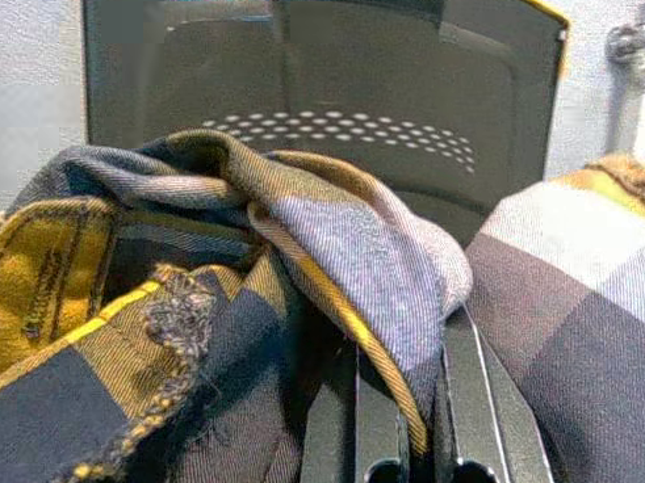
Query: Camera-to-plaid shirt at pixel (346, 247) range? I need it in m.
Result: 0.083
Query: Camera-to-pixel (204, 227) range? I need it in m.
Result: 0.100
Query: Camera-to-pixel (414, 41) range? I need it in m.
Result: 0.453
Query: Camera-to-pixel (356, 24) range? I need it in m.
Result: 0.434
